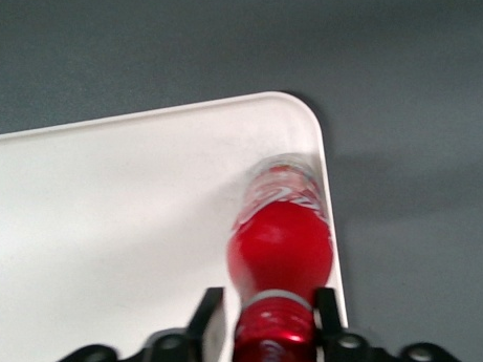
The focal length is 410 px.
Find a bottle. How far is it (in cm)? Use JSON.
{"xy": [280, 249], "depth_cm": 16.7}
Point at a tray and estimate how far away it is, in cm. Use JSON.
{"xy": [91, 226], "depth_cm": 30.6}
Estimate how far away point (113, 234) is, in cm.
30.8
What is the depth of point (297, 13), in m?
0.273
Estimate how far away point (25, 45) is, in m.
0.275
